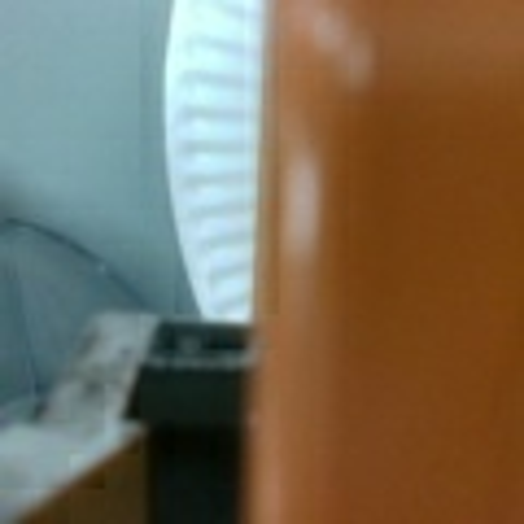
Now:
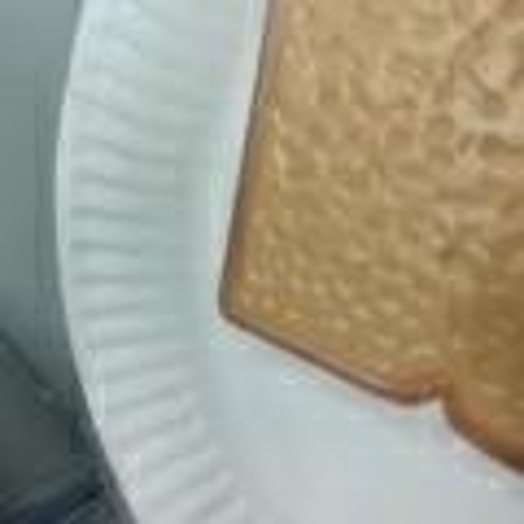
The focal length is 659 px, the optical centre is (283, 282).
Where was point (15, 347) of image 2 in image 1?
[111, 269]
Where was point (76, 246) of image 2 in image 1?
[185, 149]
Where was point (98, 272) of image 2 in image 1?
[206, 173]
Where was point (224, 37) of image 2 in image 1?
out of view
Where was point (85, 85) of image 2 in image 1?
out of view
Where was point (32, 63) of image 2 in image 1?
out of view
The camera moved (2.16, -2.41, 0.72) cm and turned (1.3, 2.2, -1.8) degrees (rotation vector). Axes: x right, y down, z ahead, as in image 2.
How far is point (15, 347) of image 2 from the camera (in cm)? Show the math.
In image 1: (111, 269)
Lens distortion: small
Without the rotation = (111, 269) rotated by (-1.3, -2.2, 1.8) degrees = (84, 278)
Disparity in x = 84 − 15 = 69 px
Pixels from centre = 84 − 283 = -199 px
Depth = (focal length × move right − pixels from centre × move ahead) ÷ disparity = (659 × 2.16 − (-199) × 0.72) ÷ 69 = (1423.44 − (-143.28)) ÷ 69 = 1566.72 ÷ 69 = 22.7 cm
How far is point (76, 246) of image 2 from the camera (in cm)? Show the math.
In image 1: (185, 149)
Lens distortion: small
Without the rotation = (185, 149) rotated by (-1.3, -2.2, 1.8) degrees = (163, 160)
Disparity in x = 163 − 76 = 87 px
Pixels from centre = 163 − 283 = -120 px
Depth = (focal length × move right − pixels from centre × move ahead) ÷ disparity = (659 × 2.16 − (-120) × 0.72) ÷ 87 = (1423.44 − (-86.4)) ÷ 87 = 1509.84 ÷ 87 = 17.4 cm
